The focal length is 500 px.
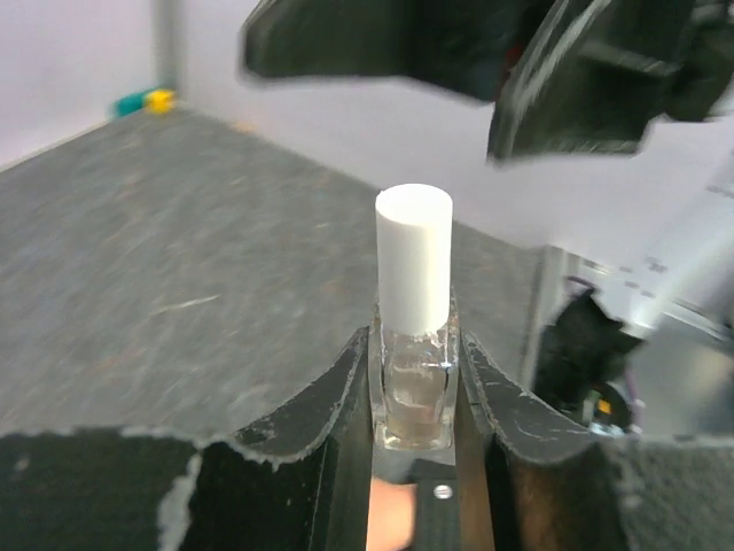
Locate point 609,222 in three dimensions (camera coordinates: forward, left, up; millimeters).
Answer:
(760, -391, 86)

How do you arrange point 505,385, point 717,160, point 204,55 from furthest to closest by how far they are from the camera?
point 204,55, point 717,160, point 505,385

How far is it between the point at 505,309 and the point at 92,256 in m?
0.520

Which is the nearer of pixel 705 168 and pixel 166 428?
pixel 166 428

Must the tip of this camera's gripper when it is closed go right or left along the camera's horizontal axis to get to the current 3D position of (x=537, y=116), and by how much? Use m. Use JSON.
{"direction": "right", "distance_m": 0.021}

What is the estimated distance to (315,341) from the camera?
0.579 metres

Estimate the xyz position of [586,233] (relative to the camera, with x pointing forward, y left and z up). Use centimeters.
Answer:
(78.6, -36.5, 6.9)

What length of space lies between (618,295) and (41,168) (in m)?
0.731

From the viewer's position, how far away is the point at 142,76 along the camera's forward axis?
0.870 m

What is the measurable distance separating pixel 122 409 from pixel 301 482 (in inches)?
19.53

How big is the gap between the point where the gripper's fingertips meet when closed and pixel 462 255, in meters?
0.622

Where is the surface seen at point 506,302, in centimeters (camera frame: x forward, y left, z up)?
(69.7, -20.2, -3.9)

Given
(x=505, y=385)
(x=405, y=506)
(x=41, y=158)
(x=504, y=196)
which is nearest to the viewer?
(x=505, y=385)

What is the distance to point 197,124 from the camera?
0.858 metres

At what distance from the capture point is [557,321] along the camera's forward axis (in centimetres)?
52.9

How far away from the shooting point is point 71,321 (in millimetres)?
537

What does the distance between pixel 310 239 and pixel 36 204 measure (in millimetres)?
329

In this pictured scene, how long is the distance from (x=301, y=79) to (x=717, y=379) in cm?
77.9

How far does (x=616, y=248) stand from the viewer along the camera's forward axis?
78.2 centimetres

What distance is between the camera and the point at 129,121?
819 millimetres

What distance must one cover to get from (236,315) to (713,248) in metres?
0.500

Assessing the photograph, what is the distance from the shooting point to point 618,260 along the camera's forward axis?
31.17 inches

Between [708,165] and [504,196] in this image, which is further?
[504,196]

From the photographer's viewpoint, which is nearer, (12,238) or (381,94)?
(12,238)

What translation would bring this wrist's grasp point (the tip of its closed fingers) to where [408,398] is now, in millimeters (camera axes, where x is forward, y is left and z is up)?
(-27, 4, -11)

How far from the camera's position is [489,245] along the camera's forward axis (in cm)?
78.9

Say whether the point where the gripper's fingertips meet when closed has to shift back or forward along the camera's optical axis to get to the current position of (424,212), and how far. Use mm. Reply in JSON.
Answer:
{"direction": "back", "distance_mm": 53}
